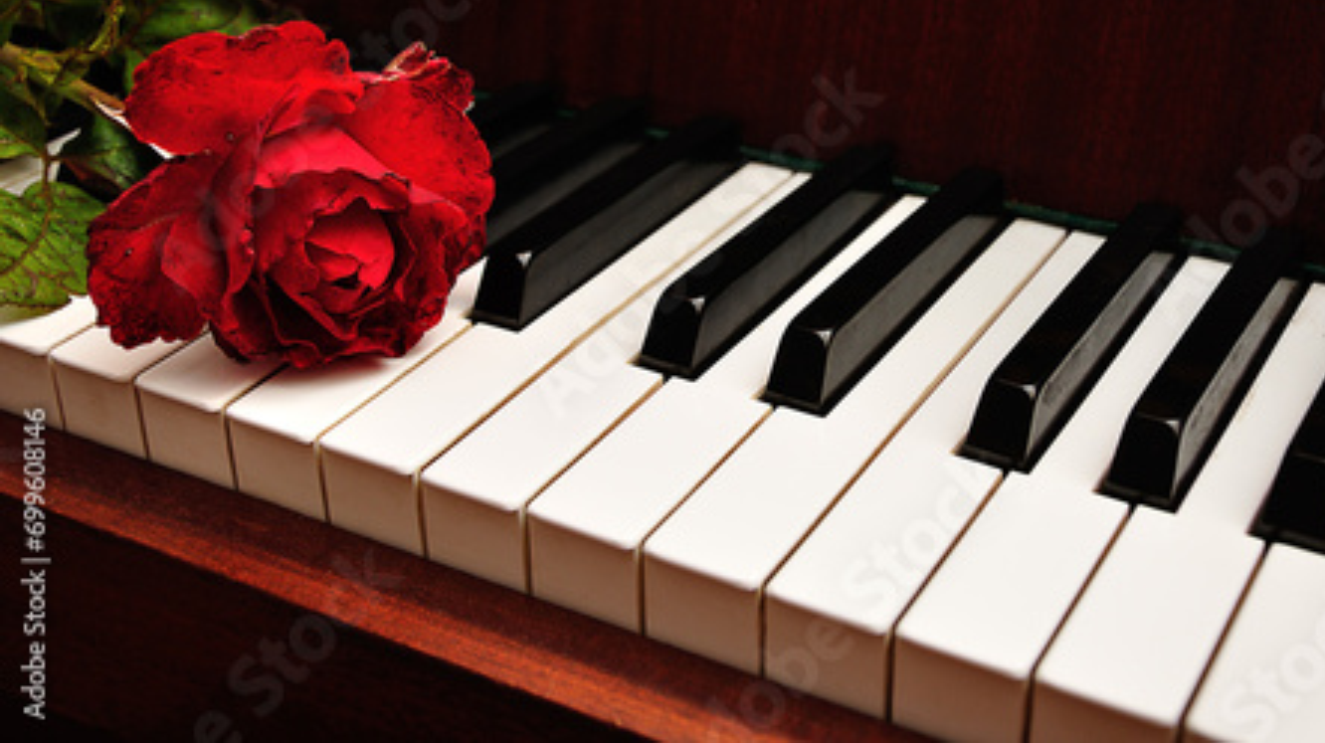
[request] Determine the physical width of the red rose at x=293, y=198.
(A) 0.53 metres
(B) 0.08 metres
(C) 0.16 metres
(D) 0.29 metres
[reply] (B)
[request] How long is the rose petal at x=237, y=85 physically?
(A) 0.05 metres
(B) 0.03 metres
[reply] (A)
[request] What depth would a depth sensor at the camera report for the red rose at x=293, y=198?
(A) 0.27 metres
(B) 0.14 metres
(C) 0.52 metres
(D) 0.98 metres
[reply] (C)
